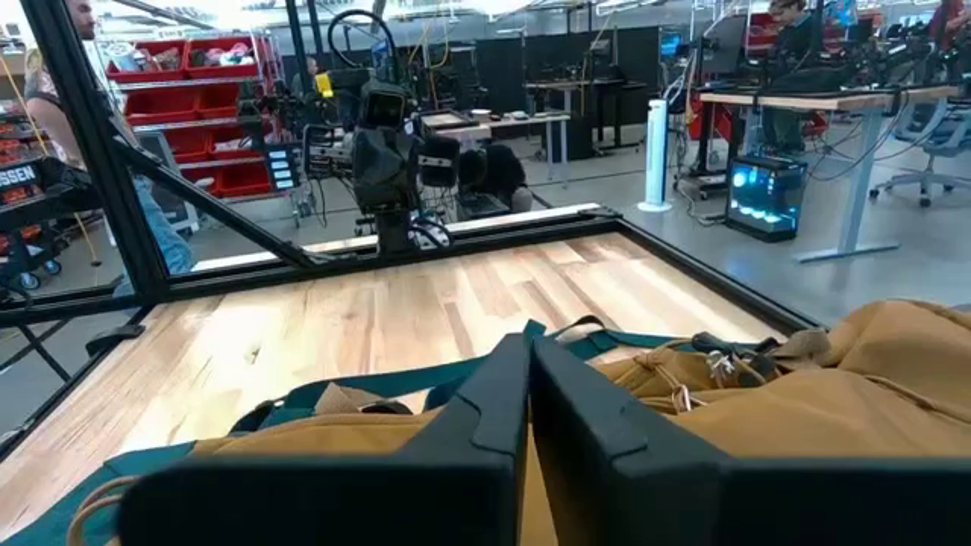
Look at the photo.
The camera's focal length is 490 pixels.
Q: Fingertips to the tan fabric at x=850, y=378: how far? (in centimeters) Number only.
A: 23
